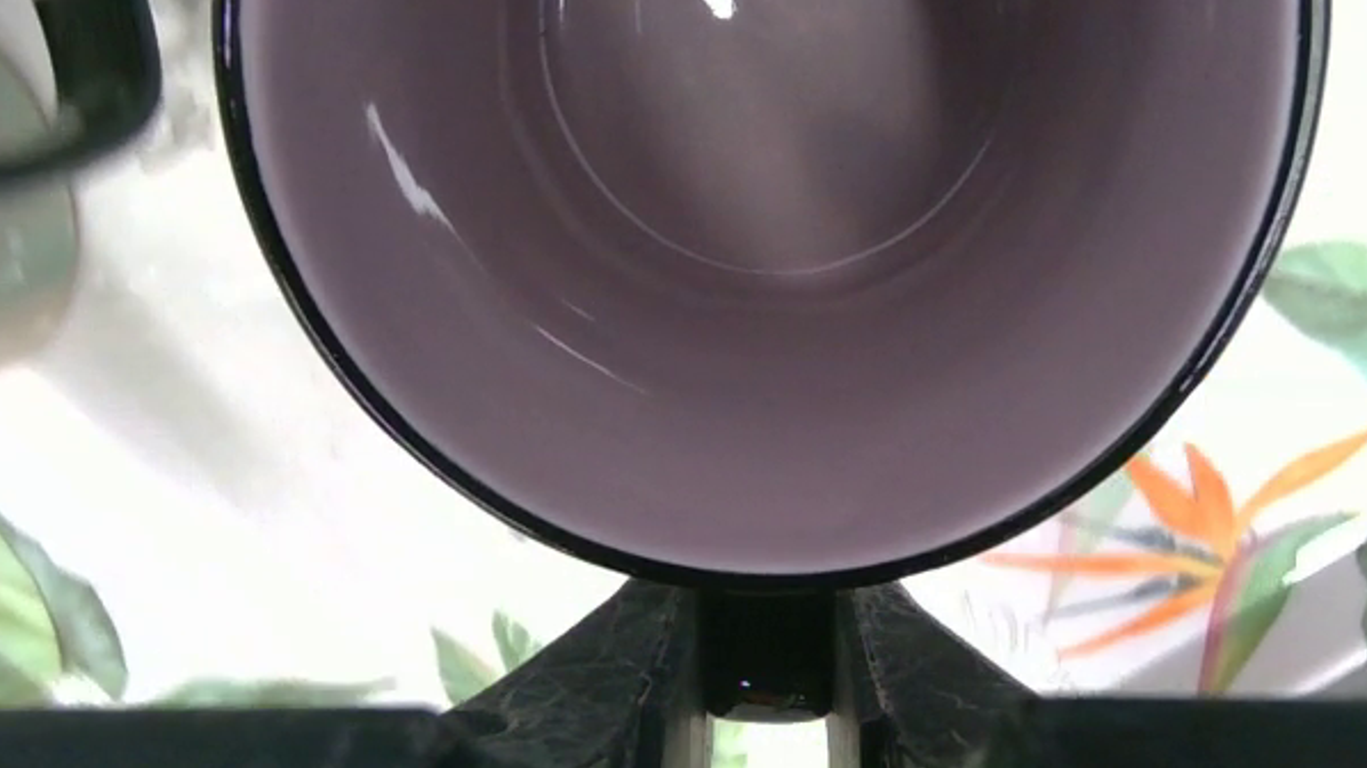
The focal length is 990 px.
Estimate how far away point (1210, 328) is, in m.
0.088
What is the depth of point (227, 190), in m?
0.170
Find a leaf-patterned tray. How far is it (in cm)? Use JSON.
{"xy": [206, 552], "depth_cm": 19.4}
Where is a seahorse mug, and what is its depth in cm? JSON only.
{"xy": [732, 152], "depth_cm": 15.4}
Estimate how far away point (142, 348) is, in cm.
18.0
